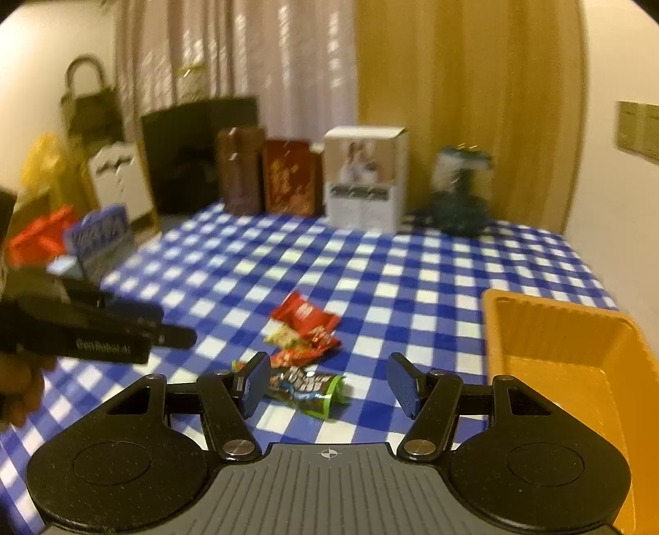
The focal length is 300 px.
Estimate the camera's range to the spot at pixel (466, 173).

0.478 meters, roughly.

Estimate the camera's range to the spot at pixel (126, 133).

1.717 meters, roughly.

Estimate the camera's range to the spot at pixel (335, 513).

0.040 meters, roughly.

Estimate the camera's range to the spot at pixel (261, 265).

0.473 meters, roughly.

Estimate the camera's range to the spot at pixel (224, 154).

0.590 meters, roughly.

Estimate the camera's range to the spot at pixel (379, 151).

0.477 meters, roughly.

